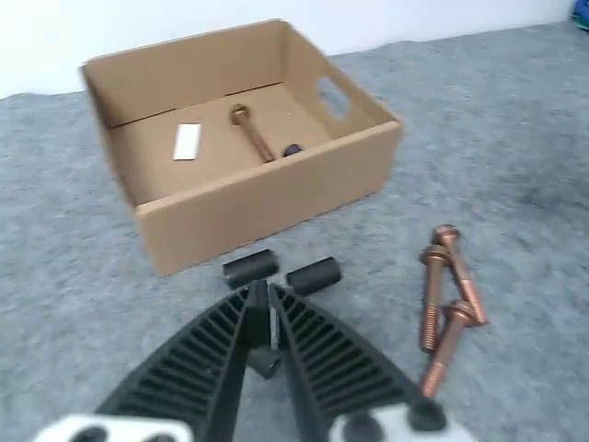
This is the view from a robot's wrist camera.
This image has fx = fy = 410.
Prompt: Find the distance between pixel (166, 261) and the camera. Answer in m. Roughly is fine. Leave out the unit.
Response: 0.27

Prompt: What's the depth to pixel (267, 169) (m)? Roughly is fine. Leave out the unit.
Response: 0.26

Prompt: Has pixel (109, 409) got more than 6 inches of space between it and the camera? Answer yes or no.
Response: No

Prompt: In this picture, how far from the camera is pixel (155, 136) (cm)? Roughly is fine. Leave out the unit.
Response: 38

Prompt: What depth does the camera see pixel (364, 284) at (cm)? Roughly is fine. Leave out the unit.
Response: 29

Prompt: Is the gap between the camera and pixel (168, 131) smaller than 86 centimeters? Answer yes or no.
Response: Yes

